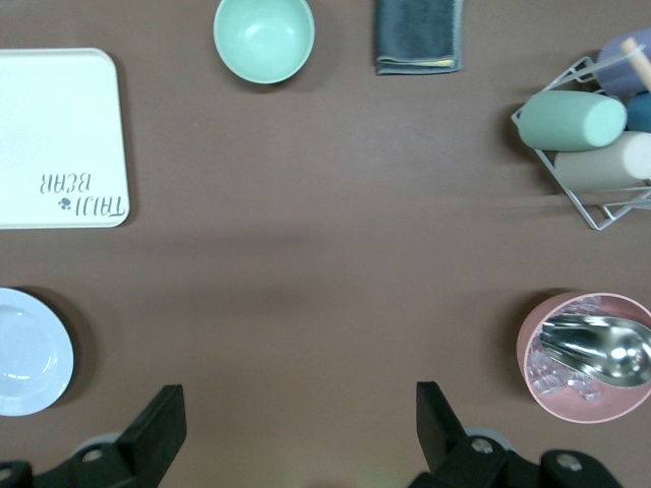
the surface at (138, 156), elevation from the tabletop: 0 millimetres
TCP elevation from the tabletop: 466 millimetres
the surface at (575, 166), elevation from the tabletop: 88 millimetres
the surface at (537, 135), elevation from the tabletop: 83 millimetres
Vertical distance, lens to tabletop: 617 millimetres
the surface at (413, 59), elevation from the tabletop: 16 millimetres
